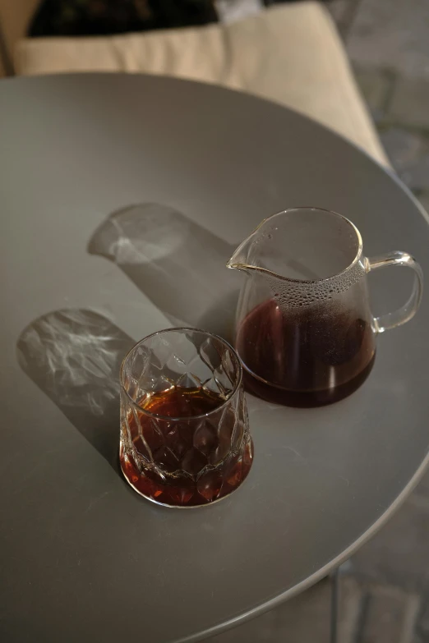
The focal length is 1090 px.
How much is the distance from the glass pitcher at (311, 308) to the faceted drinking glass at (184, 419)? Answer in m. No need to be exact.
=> 0.12
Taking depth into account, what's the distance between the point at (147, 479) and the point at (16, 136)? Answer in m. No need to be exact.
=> 0.42
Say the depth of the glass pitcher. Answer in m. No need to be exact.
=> 0.71
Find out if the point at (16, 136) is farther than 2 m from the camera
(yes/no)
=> No.
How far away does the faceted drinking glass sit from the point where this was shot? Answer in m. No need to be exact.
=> 0.66
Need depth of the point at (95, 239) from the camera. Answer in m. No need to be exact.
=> 0.89
